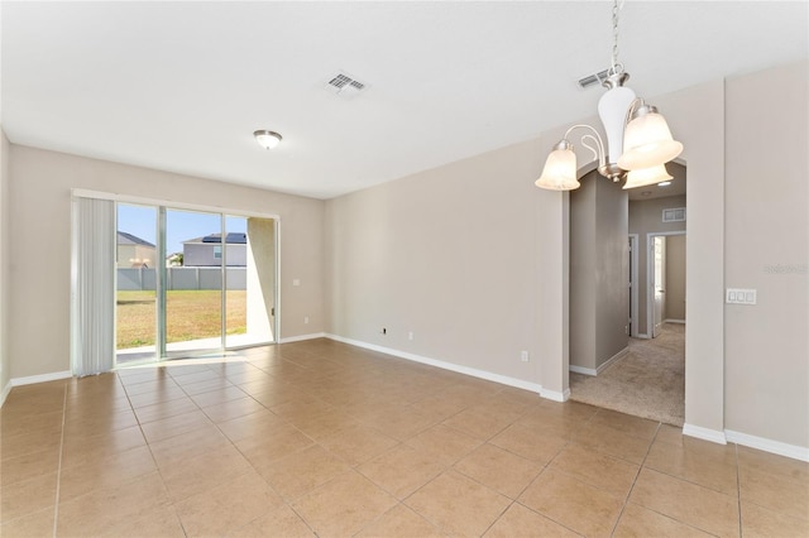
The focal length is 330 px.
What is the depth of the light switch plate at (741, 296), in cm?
266.0
